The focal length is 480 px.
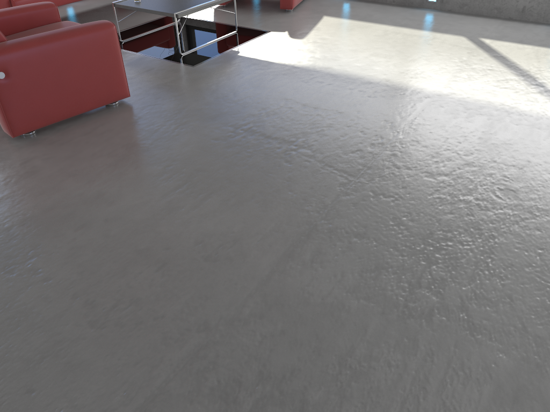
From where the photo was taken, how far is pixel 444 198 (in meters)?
2.89

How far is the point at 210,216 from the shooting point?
2.78 metres

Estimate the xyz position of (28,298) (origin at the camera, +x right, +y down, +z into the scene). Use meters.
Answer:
(-1.18, 0.44, 2.28)

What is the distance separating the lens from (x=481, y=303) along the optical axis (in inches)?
87.0

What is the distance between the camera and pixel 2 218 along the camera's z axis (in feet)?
9.20

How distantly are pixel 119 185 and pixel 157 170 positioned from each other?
279 millimetres

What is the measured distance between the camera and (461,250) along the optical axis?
8.24 feet

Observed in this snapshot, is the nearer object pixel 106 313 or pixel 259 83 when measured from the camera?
pixel 106 313

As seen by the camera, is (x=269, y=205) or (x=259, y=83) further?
(x=259, y=83)

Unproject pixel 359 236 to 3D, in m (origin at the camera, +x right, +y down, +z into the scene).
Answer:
(0.46, 0.17, 2.62)

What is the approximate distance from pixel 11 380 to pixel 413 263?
189 centimetres

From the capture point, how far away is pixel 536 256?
2.46m

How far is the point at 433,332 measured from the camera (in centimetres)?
208

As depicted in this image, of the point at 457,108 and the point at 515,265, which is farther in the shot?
the point at 457,108

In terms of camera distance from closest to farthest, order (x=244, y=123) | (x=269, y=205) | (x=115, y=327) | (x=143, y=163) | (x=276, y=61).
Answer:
(x=115, y=327)
(x=269, y=205)
(x=143, y=163)
(x=244, y=123)
(x=276, y=61)

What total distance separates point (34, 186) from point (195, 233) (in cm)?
122

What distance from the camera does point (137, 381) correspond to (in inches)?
75.2

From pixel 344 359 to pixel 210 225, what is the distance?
1.12 m

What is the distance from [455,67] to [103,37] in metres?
3.26

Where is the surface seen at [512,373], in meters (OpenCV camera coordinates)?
(0.95, 0.67, 1.91)

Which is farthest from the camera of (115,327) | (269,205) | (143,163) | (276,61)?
(276,61)

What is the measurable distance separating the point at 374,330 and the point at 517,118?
2552mm

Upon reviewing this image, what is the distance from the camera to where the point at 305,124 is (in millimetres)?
3739
